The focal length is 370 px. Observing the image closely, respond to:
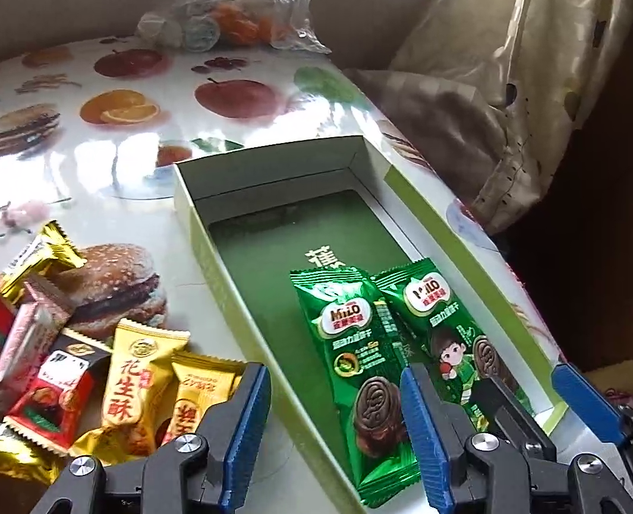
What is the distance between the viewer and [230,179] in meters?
0.23

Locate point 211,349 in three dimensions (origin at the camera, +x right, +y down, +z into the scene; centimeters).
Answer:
(-5.4, 4.7, 17.9)

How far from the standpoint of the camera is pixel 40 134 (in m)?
0.24

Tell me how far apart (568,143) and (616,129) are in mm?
189

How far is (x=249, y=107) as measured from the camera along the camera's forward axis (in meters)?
0.33

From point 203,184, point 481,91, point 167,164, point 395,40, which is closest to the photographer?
point 203,184

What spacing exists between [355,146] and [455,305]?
0.465 feet

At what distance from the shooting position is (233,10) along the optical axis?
36.0cm

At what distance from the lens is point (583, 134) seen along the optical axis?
1.822ft

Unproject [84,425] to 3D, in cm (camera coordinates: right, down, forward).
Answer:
(-10.6, 7.4, 12.8)

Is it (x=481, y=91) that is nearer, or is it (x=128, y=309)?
(x=128, y=309)

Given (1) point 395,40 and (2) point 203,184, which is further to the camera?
(1) point 395,40

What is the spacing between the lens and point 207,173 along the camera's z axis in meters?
0.22

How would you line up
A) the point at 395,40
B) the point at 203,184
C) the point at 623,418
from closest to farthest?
the point at 623,418 → the point at 203,184 → the point at 395,40

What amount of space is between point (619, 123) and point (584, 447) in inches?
27.87

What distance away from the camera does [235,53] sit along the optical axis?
0.40 meters

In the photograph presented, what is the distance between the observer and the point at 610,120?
1.743 ft

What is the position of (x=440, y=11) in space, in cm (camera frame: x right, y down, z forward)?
(22.2, -46.3, 54.2)

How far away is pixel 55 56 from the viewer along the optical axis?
1.066 feet

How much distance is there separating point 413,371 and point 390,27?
696 mm

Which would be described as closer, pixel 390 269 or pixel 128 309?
pixel 128 309

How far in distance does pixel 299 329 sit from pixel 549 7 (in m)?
0.64

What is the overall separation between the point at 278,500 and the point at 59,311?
146 mm
